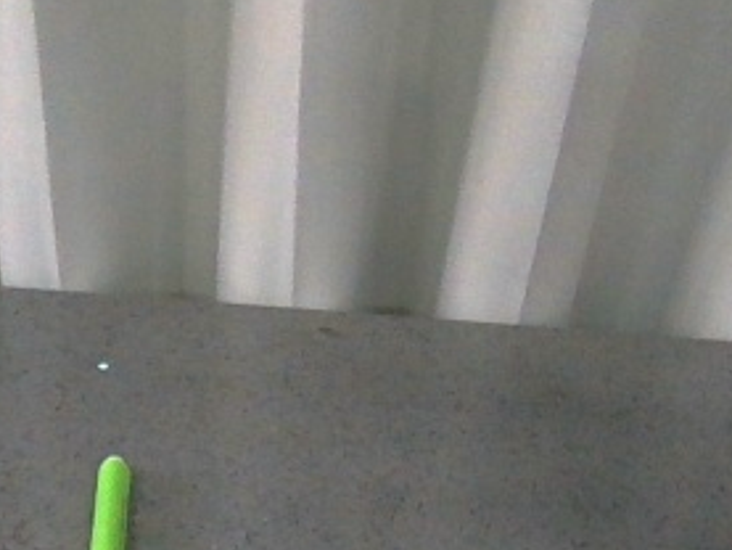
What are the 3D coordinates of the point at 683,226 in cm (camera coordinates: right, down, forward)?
(20.5, -3.1, 72.5)

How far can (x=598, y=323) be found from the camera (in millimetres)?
747

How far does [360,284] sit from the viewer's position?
0.71m

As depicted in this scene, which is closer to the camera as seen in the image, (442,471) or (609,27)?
(442,471)

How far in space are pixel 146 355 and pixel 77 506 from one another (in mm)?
142

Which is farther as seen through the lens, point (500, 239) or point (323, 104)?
point (500, 239)

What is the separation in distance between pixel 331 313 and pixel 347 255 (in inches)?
1.61

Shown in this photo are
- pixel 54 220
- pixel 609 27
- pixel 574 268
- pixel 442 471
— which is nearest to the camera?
pixel 442 471

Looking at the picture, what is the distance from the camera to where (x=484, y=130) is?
2.141 feet

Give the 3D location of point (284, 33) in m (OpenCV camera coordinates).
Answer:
(-0.047, -0.135, 0.596)

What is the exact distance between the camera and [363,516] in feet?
1.72

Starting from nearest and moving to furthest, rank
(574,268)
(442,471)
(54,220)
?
1. (442,471)
2. (54,220)
3. (574,268)

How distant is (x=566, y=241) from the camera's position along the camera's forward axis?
0.69 metres

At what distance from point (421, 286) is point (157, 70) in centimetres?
23.0

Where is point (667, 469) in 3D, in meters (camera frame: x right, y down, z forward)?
(0.161, 0.106, 0.593)

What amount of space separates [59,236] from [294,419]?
7.95 inches

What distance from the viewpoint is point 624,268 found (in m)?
0.73

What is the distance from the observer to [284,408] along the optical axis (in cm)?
59.6

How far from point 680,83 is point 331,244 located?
0.23m

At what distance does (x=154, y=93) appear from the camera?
0.66 m

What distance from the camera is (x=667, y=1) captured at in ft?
2.05

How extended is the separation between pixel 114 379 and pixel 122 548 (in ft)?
0.50

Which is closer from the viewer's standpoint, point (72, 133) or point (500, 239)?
point (72, 133)
